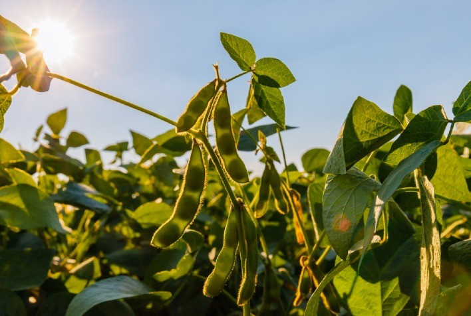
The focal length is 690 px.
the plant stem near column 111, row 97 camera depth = 328 mm
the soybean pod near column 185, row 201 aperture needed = 12 mm
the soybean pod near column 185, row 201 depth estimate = 354 mm
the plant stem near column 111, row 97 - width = 2 mm
